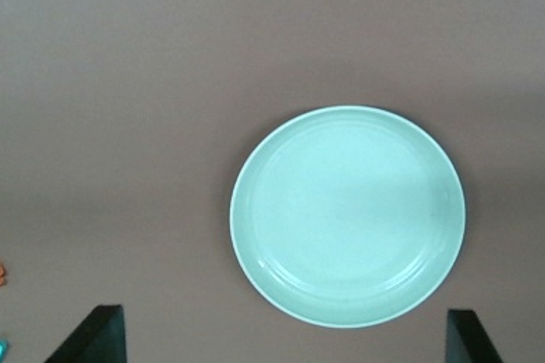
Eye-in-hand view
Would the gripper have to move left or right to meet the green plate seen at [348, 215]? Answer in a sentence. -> The side of the gripper that the green plate seen at [348, 215] is on is the right.
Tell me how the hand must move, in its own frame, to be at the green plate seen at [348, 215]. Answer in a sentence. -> It's 1.3 inches to the right, 2.3 inches down and 12.3 inches forward in the gripper's frame.
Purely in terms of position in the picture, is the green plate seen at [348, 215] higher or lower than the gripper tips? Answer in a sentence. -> The green plate seen at [348, 215] is higher in the picture.
